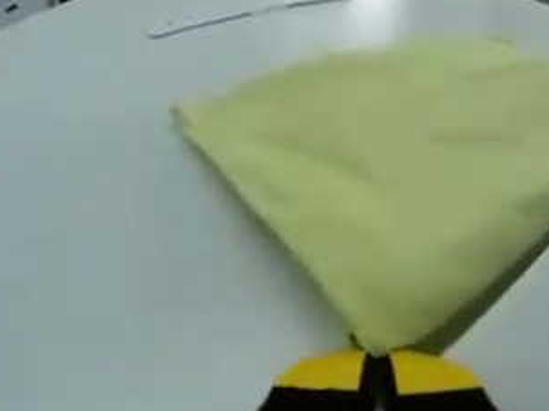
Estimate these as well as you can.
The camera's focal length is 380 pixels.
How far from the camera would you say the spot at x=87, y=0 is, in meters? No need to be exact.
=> Approx. 0.72 meters.
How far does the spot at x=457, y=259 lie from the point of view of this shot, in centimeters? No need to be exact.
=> Approx. 15 centimeters.
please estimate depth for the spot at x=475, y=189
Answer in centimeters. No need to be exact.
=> Approx. 18 centimeters.
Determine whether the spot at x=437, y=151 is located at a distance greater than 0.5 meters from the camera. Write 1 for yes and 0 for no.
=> 0
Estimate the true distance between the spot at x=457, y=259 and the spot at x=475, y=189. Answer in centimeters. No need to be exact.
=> Approx. 5 centimeters.
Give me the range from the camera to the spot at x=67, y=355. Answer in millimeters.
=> Approx. 137 millimeters.
